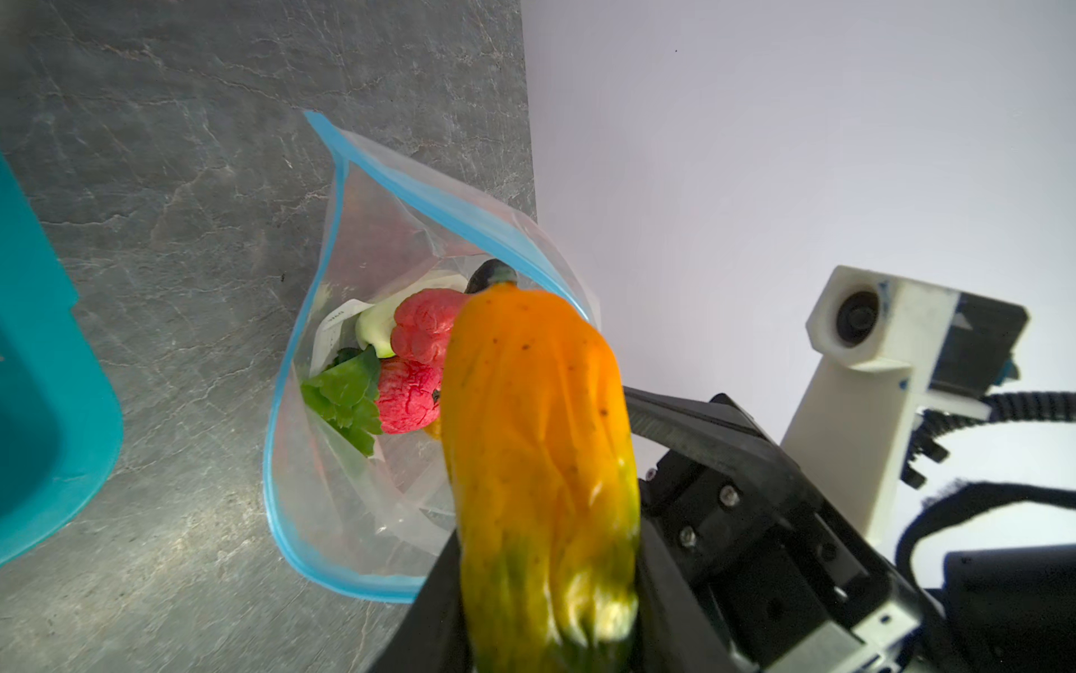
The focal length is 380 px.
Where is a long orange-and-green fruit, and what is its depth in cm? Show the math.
Location: (536, 431)
Edge pixels: (453, 491), (635, 468)
Size in pixels = √((635 − 453)² + (491 − 468)²) = 183 px
Physical size ≈ 3.5 cm
Depth = focal length × physical size ÷ size in pixels = 380 × 3.5 ÷ 183 = 7.3 cm
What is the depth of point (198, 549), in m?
0.24
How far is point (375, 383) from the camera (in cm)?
28.6
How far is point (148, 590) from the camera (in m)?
0.22
